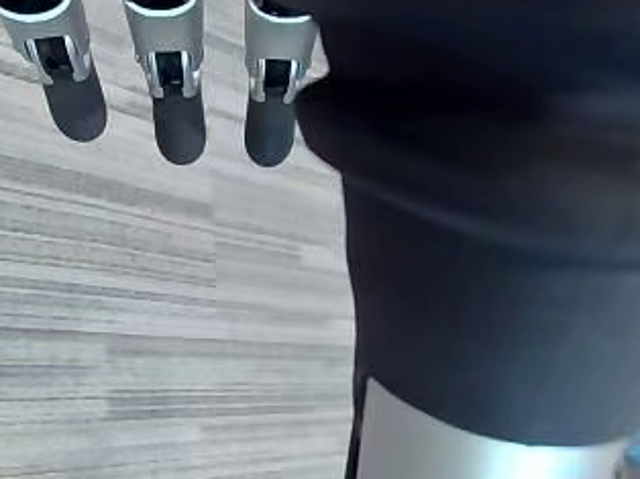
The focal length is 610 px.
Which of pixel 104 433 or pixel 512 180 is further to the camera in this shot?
pixel 104 433

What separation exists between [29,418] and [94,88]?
1.888 ft

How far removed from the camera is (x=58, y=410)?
654 millimetres

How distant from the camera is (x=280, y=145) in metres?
0.167

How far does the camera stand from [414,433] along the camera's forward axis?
0.062 meters

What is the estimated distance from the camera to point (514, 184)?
0.169 ft

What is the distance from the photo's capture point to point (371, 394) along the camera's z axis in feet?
0.220

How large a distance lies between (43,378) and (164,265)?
19.7 cm

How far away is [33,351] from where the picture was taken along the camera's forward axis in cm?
64.9

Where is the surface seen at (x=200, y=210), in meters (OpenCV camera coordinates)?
(-0.165, -0.039, 0.837)

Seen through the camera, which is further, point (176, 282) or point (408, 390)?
point (176, 282)

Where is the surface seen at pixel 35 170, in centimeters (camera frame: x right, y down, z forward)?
(-32.4, -7.9, 68.8)

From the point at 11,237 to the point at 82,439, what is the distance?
23.3 cm

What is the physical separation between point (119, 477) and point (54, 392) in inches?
4.86

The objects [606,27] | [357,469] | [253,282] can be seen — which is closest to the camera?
[606,27]

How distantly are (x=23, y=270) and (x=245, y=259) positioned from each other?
30.4cm

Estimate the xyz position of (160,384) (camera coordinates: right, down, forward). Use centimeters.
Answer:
(-19.6, 17.6, 74.2)

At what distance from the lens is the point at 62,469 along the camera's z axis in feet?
2.116

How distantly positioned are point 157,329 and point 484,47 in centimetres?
74.6

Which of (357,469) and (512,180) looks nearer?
(512,180)

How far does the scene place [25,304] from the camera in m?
0.651

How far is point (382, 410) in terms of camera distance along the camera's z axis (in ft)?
0.216

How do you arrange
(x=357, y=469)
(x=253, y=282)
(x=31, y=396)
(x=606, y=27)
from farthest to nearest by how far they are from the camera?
1. (x=253, y=282)
2. (x=31, y=396)
3. (x=357, y=469)
4. (x=606, y=27)
